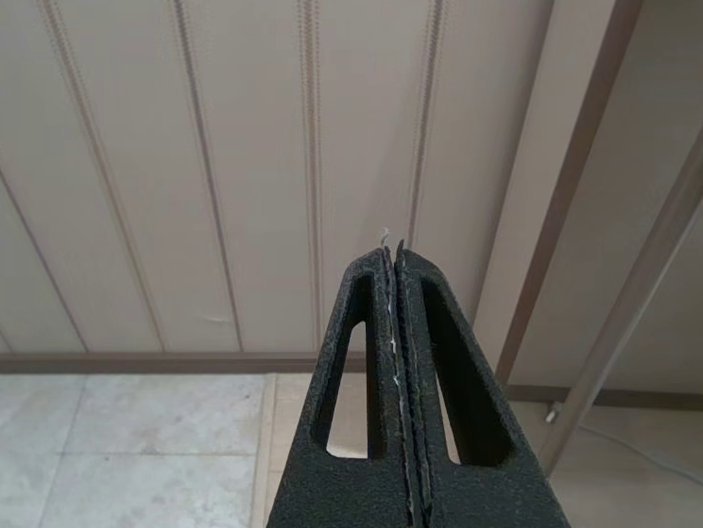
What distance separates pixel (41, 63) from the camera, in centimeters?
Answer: Around 64.1 cm
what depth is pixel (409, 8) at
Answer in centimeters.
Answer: Around 61.3 cm
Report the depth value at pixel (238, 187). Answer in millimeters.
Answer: Around 764 mm
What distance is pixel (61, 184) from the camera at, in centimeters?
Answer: Around 75.0 cm
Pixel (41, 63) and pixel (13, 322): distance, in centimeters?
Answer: Around 45.9 cm
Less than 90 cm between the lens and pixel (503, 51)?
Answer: Yes
